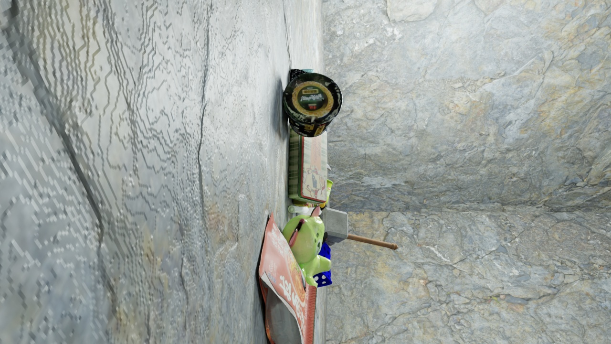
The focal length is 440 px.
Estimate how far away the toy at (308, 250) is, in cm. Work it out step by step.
Edge pixels: (300, 214), (316, 287)
Actual size: about 16.6 cm
Size in pixels = sqrt((316 - 300)^2 + (287 - 214)^2) = 75 px
Distance = focal length * actual size / size in pixels = 440 * 16.6 / 75 = 97.4 cm
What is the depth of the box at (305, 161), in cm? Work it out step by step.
Edge pixels: (309, 137), (308, 202)
Actual size: about 17.0 cm
Size in pixels = sqrt((309 - 308)^2 + (202 - 137)^2) = 65 px
Distance = focal length * actual size / size in pixels = 440 * 17.0 / 65 = 115.1 cm
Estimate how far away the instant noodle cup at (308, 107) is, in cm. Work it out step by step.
Edge pixels: (312, 72), (312, 137)
Actual size: about 15.6 cm
Size in pixels = 137 - 72 = 65 px
Distance = focal length * actual size / size in pixels = 440 * 15.6 / 65 = 105.6 cm
